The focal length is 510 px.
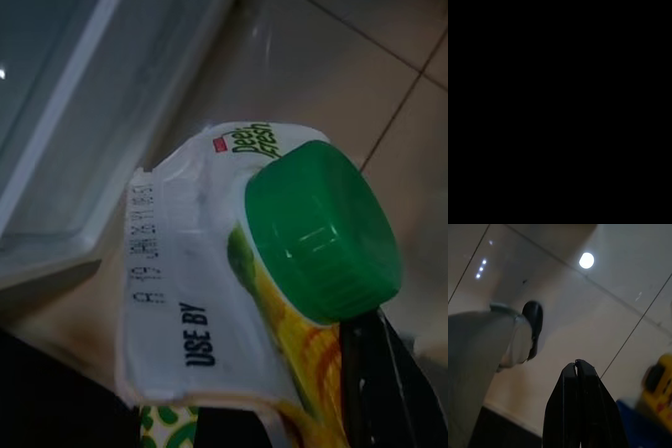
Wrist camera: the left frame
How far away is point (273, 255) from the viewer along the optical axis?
7.2cm

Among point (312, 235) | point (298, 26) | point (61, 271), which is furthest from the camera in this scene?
point (298, 26)

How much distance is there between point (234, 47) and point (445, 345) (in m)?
0.499

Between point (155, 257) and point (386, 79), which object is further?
point (386, 79)

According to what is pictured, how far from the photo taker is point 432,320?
0.670 m

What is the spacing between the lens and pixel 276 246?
7.2cm

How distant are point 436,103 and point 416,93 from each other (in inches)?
1.20

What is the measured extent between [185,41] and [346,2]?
0.249 m

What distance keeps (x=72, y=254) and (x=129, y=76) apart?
0.197 meters

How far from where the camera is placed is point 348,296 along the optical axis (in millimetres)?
70

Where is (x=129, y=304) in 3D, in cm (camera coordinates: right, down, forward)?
(-1.2, 1.0, 6.6)

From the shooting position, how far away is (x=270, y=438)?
0.064 metres

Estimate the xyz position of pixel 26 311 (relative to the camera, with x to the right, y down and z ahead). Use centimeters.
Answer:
(-25.8, 11.5, 69.3)

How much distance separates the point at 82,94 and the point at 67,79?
0.015m

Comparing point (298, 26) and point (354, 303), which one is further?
point (298, 26)

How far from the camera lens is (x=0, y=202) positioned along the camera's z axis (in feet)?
1.265

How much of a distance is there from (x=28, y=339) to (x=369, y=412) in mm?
702

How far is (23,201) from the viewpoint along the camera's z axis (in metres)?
0.407

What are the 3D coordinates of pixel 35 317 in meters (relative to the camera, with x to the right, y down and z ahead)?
(-0.248, 0.124, 0.696)

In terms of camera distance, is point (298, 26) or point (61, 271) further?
point (298, 26)

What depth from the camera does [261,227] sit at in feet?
0.242

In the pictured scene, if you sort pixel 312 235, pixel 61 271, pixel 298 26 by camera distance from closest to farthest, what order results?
pixel 312 235, pixel 61 271, pixel 298 26

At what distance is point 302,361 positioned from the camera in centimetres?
7.0
